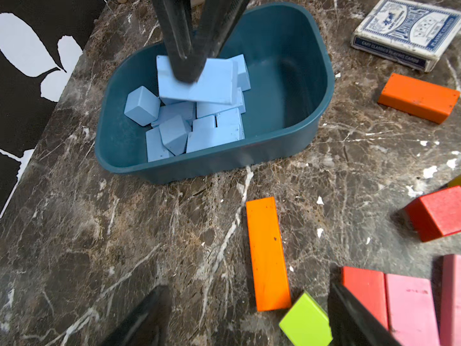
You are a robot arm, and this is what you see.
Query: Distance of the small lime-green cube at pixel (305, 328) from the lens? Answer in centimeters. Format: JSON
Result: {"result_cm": 15.4}
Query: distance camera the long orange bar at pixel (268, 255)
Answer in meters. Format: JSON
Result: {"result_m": 0.192}
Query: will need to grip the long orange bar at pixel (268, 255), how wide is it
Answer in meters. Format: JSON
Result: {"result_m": 0.030}
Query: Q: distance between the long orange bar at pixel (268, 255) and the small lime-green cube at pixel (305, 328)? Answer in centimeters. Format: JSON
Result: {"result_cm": 5.6}
